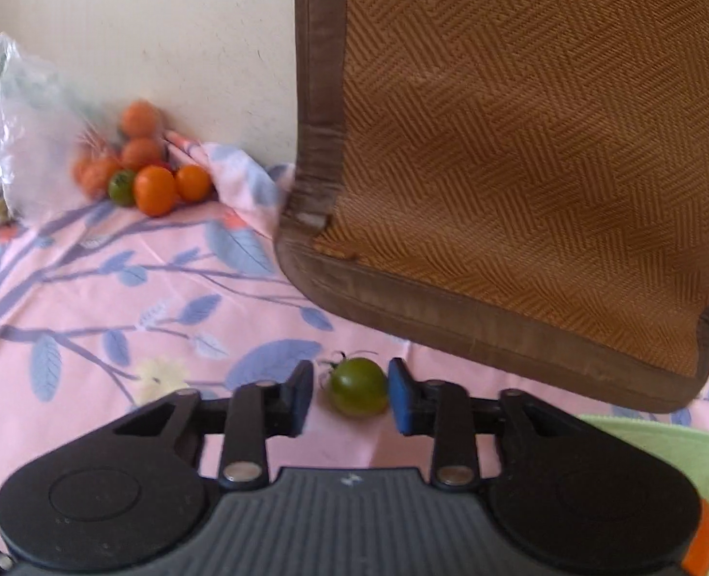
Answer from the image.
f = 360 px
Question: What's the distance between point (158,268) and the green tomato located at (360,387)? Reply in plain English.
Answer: About 6.0in.

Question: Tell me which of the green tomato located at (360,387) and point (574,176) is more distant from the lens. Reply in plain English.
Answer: Point (574,176), it's more distant.

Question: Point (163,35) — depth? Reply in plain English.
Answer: Estimated at 8.5in.

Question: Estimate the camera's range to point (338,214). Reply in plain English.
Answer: That's 10.2in.

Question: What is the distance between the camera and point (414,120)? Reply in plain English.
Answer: Close to 8.1in.

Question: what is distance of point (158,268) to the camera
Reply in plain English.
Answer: Somewhere near 8.3in.

